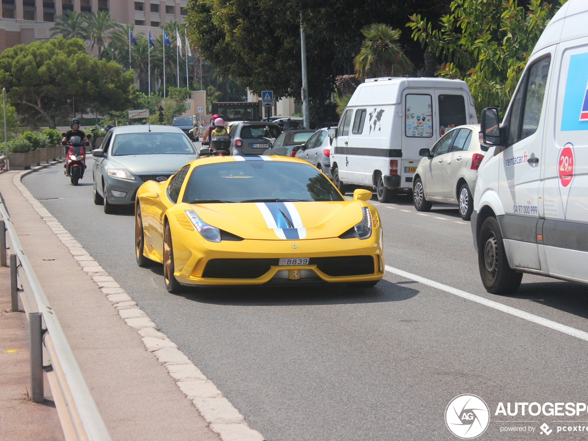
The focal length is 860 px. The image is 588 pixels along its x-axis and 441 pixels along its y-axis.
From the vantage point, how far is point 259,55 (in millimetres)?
37606

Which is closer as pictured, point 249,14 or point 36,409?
point 36,409

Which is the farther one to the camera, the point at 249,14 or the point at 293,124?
the point at 293,124

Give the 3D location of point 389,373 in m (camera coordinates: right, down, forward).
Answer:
(0.59, 0.95, 5.32)

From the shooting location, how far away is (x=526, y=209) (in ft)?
23.9

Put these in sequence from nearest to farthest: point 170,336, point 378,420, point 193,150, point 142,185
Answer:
point 378,420 < point 170,336 < point 142,185 < point 193,150

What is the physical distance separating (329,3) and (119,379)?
91.1 ft

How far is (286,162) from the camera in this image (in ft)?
29.7

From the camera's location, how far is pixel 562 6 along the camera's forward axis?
274 inches

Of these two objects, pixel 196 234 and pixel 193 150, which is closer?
pixel 196 234

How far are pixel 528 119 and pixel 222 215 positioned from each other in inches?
111

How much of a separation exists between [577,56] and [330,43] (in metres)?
28.4

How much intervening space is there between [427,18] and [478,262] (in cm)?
2271

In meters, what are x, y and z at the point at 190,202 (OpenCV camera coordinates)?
(-0.99, -0.17, 8.24)

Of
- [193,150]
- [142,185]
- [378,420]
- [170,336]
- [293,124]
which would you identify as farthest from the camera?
[293,124]

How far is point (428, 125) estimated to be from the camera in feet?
58.5

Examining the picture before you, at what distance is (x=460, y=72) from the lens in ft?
81.3

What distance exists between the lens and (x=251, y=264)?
293 inches

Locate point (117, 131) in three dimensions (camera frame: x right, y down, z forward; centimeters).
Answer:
(-360, -181, 1748)

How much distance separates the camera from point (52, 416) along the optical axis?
4520 millimetres

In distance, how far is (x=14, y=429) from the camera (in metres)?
4.30

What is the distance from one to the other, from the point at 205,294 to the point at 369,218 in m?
1.71

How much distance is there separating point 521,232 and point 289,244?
6.50 feet
